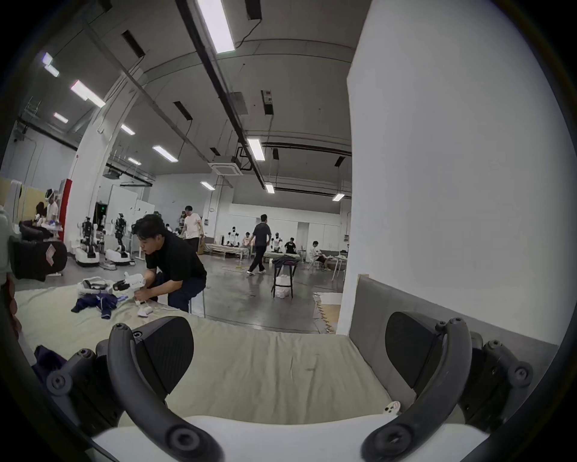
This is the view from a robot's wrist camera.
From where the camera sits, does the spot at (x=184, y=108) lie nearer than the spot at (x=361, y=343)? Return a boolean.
false
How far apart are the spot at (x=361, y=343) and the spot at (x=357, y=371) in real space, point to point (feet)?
0.6ft
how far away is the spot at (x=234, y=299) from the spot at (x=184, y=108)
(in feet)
21.6ft
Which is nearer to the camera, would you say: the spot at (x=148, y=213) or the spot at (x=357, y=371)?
the spot at (x=357, y=371)
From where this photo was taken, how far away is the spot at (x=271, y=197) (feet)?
27.4ft
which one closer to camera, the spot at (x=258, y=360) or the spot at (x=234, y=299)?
the spot at (x=258, y=360)
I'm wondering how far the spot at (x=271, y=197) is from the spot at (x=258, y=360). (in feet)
26.6ft
